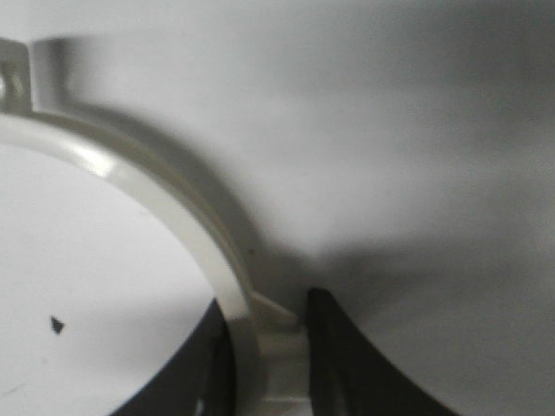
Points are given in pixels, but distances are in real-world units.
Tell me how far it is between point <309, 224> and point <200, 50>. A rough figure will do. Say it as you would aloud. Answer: Fifty-two millimetres
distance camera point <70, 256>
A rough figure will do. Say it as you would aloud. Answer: One hundred twenty-seven millimetres
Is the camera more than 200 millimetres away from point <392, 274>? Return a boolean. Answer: False
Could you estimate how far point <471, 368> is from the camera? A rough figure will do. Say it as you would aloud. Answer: One hundred thirty-three millimetres
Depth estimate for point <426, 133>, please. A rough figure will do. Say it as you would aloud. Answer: One hundred nineteen millimetres
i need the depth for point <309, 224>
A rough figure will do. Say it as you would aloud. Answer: One hundred twenty-five millimetres
